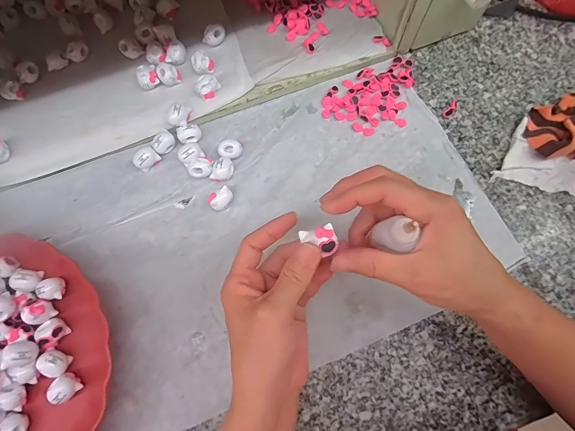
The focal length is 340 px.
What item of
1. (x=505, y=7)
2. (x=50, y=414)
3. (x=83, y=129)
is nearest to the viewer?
(x=50, y=414)

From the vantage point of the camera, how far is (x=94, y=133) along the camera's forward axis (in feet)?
1.234

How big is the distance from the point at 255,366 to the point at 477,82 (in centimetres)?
39.6

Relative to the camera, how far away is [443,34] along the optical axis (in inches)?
16.16

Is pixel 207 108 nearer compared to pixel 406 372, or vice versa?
pixel 406 372

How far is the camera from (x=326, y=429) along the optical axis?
1.021 ft

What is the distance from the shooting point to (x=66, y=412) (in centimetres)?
31.1

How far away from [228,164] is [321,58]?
16.4cm

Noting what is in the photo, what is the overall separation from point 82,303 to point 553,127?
0.527 m

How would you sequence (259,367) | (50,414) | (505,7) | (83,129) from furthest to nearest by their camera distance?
(505,7) → (83,129) → (50,414) → (259,367)

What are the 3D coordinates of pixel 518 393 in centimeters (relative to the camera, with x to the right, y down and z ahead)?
(20.7, 16.0, 31.9)

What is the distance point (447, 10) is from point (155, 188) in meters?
0.372

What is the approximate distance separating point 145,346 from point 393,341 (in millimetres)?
239

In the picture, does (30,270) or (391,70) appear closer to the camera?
(30,270)

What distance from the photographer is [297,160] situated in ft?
1.236

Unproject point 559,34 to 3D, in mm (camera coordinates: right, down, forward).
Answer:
(327, -219, 422)

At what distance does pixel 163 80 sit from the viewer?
0.374 meters

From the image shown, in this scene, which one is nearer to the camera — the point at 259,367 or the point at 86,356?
the point at 259,367

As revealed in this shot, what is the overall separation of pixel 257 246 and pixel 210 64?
9.33 inches

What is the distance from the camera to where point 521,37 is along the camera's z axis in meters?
0.422

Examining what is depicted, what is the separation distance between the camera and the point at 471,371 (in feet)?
1.064

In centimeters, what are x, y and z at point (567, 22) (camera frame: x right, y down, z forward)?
(33.7, -23.4, 42.5)

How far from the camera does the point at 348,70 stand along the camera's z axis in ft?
1.316
